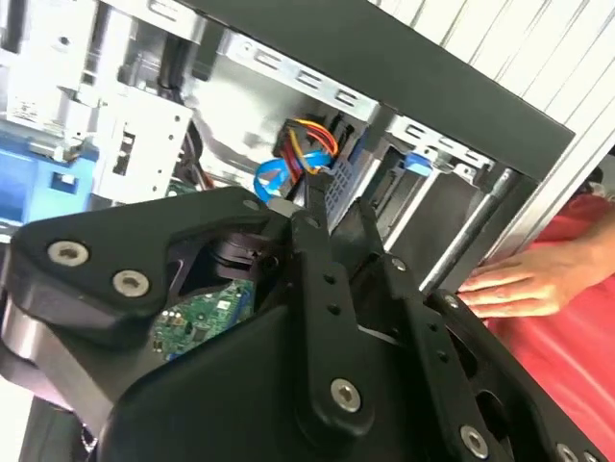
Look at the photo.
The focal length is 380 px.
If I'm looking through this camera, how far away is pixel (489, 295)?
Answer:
It's 49.5 cm away.
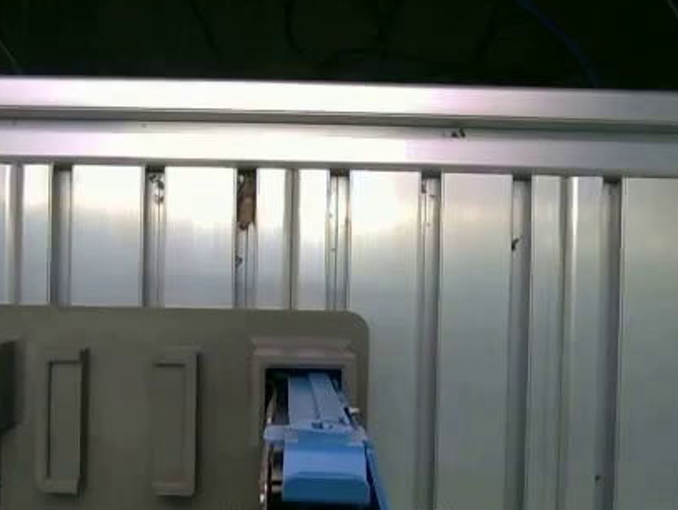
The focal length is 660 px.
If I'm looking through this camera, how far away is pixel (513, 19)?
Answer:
It's 116.6 cm away.
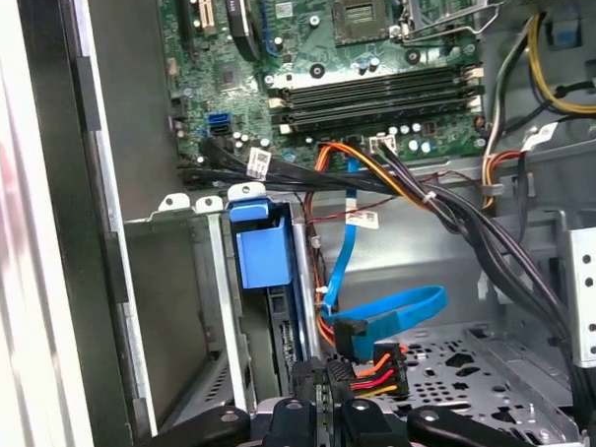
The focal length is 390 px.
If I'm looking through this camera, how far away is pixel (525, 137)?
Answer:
It's 31.5 cm away.
